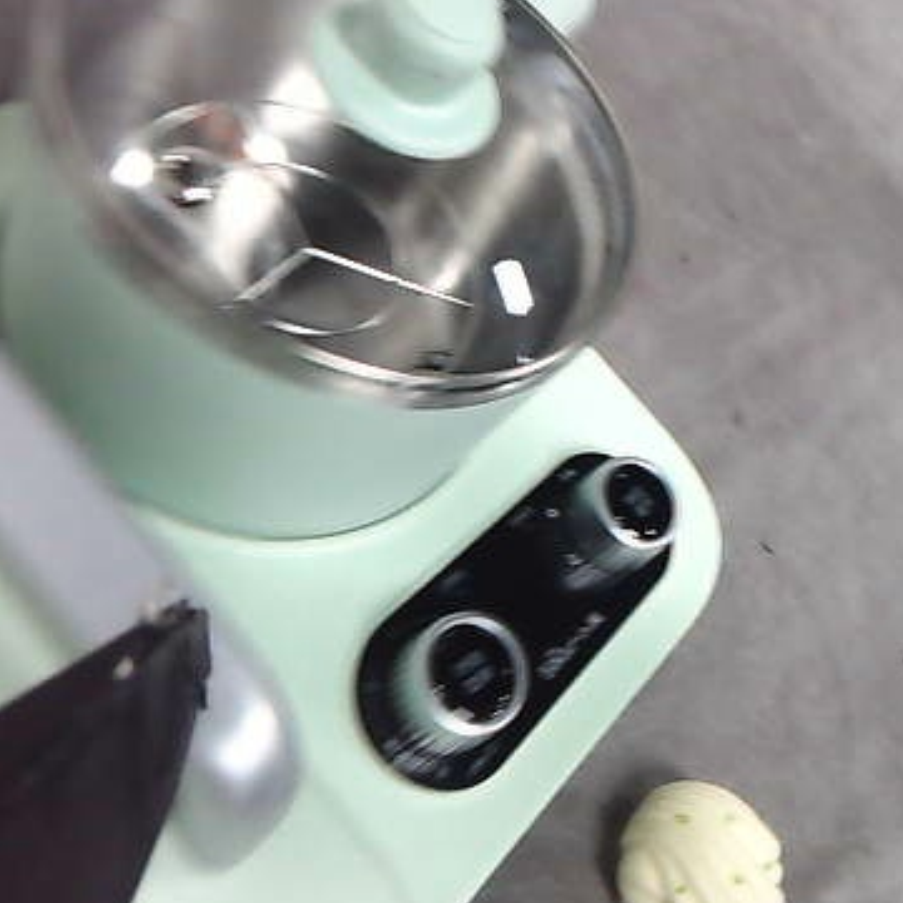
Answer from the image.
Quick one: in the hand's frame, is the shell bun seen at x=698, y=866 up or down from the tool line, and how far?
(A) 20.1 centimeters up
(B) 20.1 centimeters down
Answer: (B)
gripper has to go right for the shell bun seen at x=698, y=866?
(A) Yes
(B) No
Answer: (A)
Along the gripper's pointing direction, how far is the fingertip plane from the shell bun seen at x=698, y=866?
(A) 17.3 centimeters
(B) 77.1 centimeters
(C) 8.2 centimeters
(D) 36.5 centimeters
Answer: (A)
